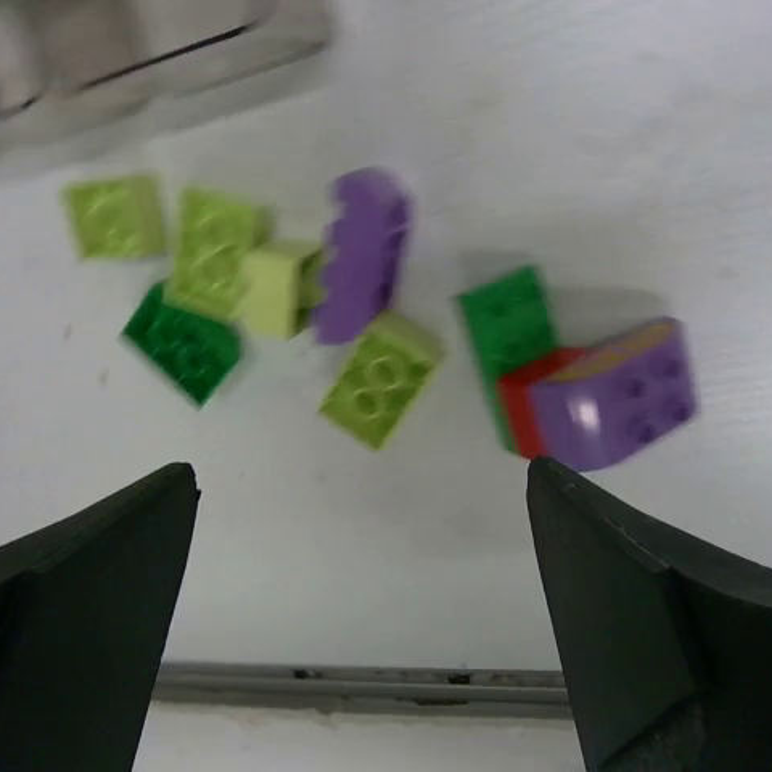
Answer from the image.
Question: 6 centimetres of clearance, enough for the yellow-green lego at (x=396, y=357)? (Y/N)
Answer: Y

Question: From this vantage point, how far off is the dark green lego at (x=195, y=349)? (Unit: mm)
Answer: I'd estimate 265 millimetres.

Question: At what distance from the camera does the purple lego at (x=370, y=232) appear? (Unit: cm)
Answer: Looks like 21.4 centimetres.

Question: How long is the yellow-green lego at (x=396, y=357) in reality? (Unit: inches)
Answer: It's about 2.0 inches long.

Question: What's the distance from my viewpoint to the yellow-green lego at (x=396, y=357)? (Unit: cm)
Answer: Maybe 24.0 centimetres.

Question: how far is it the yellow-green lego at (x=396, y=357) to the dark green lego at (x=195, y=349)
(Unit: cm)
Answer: I'd say 8.7 centimetres.

